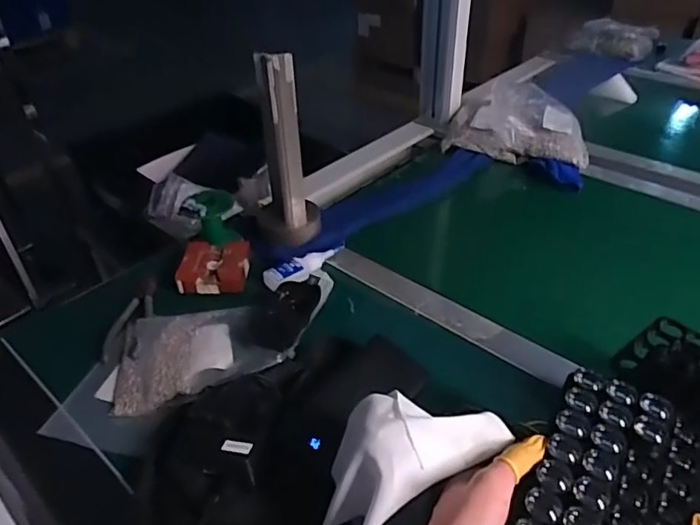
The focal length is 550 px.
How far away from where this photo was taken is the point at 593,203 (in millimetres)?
891

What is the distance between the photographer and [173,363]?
0.57m

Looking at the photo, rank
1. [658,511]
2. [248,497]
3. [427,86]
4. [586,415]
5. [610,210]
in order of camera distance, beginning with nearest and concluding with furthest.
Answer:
[658,511] < [586,415] < [248,497] < [610,210] < [427,86]

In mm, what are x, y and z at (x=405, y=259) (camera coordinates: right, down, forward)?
(117, -5, 1152)

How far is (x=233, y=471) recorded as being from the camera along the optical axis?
0.46 metres

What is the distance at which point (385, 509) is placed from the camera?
1.186 feet

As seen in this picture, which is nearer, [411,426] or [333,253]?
[411,426]

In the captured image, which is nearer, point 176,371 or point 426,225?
point 176,371

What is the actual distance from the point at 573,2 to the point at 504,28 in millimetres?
296

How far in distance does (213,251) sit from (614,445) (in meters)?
0.50

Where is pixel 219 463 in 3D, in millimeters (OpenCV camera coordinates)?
(-110, 168, 461)

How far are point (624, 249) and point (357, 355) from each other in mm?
562

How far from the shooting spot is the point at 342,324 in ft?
2.05

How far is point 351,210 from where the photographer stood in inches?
32.89

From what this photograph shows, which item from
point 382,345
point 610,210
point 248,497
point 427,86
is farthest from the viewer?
point 427,86

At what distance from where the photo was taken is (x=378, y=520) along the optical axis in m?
0.36

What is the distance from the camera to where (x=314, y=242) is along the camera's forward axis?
746mm

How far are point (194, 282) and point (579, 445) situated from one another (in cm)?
45.8

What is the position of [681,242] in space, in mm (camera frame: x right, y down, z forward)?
(501, -30, 831)

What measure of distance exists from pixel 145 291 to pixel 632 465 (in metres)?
0.54

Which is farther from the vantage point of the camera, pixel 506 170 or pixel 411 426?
pixel 506 170

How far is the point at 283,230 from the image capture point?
28.94 inches

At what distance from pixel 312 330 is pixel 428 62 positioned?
24.66 inches
